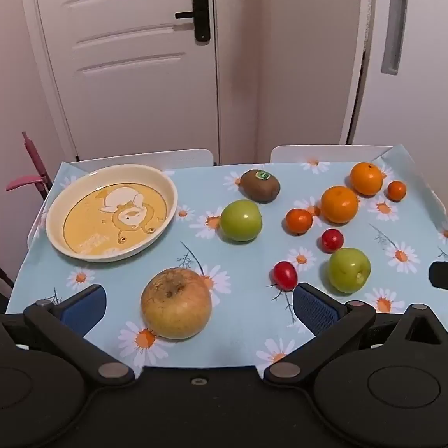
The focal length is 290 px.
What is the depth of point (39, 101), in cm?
112.5
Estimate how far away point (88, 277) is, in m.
0.361
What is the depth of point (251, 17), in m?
1.001
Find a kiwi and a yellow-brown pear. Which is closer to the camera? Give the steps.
Kiwi: at (259, 185), depth ≈ 42.5 cm
Yellow-brown pear: at (176, 303), depth ≈ 26.3 cm
Compare the depths: 26.3 < 42.5
Closer: yellow-brown pear
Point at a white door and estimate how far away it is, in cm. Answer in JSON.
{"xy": [125, 48], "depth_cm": 108.2}
